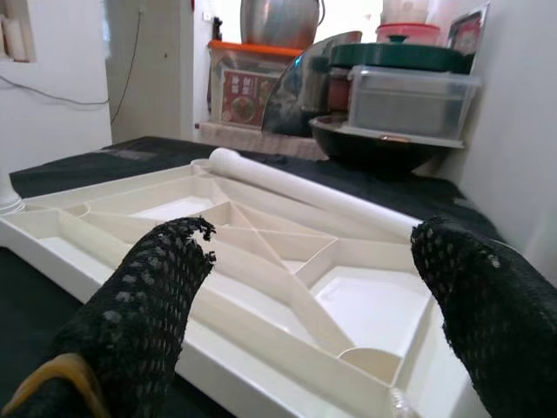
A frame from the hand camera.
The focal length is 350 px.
camera depth of the spot at column 484, row 395 - 7.2 cm.
sensor-to-ribbed underside seen at column 262, row 262 distance - 30.9 cm.
the spot at column 338, row 62 range from camera - 79.6 cm.
the spot at column 484, row 395–the ribbed underside seen at column 262, row 262 distance - 24.4 cm.
camera range to the spot at column 147, row 208 - 45.5 cm.
camera depth of the spot at column 298, row 125 - 111.3 cm.
